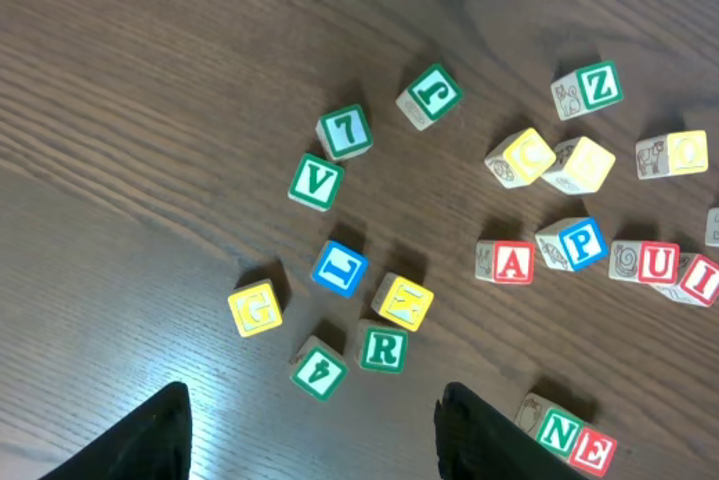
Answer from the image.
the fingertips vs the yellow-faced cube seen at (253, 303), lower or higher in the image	Lower.
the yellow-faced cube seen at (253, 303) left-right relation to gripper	Left.
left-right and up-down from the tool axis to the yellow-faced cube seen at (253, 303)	3.8 cm left, then 9.5 cm down.
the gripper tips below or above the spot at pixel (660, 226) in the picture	Below.
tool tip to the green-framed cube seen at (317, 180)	22.4 cm.
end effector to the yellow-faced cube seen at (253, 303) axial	18.6 cm.
